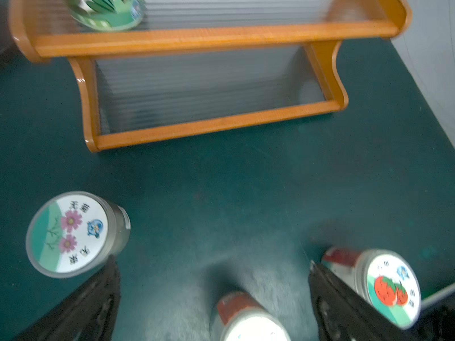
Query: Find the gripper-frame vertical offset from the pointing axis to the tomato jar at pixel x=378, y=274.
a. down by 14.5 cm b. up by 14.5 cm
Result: a
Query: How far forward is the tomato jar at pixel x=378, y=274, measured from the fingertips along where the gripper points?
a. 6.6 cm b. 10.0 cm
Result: b
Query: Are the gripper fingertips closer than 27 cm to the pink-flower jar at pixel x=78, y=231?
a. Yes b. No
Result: a
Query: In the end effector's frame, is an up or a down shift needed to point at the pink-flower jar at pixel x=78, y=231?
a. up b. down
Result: b
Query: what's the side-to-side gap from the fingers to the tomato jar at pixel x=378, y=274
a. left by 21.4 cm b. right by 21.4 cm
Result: b
